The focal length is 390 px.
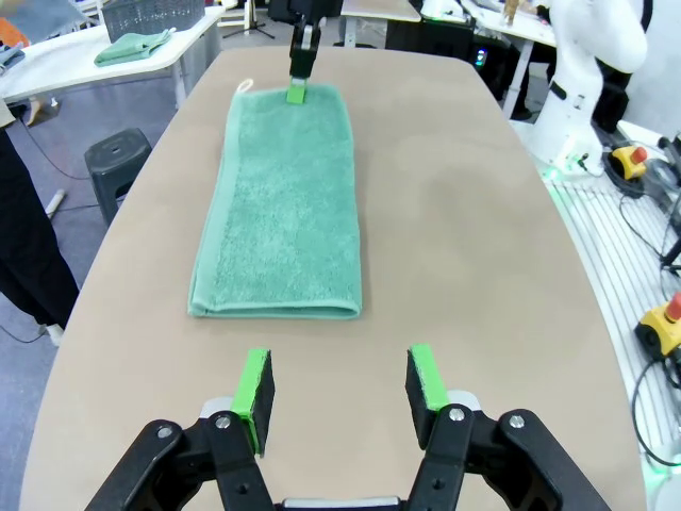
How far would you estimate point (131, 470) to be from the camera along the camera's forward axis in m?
0.077

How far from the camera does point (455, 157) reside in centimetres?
54.6

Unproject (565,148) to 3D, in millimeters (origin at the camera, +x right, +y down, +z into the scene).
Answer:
(509, -256, 739)

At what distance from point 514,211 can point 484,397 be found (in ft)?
0.885

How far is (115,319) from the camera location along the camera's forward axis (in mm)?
348

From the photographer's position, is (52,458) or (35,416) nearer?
(52,458)

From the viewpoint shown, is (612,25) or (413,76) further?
(413,76)

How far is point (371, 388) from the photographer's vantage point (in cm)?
32.3

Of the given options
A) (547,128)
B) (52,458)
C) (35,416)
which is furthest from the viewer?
(35,416)

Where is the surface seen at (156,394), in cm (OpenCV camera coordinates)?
(-16.2, 11.7, 30.5)

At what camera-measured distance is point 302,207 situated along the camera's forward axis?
1.442 ft

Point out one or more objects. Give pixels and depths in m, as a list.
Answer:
- white side table (64, 69): 0.814 m
- towel (282, 202): 0.443 m
- folded green cloth (133, 45): 0.761 m
- basket (160, 17): 0.890 m

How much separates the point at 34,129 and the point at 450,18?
9.906 feet

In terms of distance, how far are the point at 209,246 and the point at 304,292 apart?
0.119 meters

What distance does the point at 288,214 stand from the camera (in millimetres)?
433

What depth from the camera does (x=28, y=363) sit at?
1.147 meters

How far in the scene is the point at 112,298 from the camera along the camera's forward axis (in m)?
0.364

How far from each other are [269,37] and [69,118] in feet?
6.143
